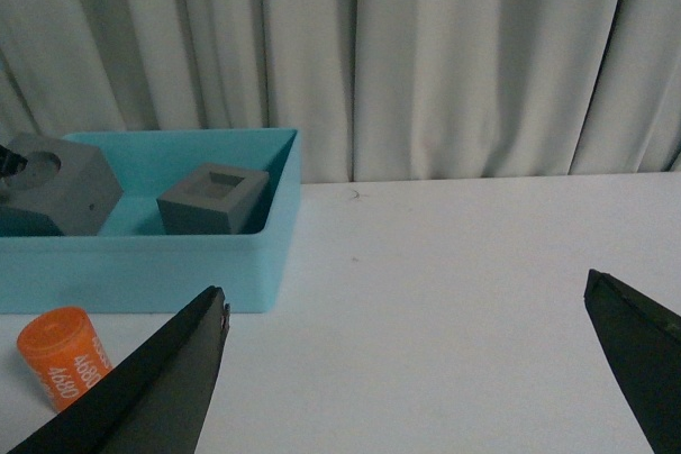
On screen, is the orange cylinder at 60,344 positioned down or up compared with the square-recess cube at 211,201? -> down
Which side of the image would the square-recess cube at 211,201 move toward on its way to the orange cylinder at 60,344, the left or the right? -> left
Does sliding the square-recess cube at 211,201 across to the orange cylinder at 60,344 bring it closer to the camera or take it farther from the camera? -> closer
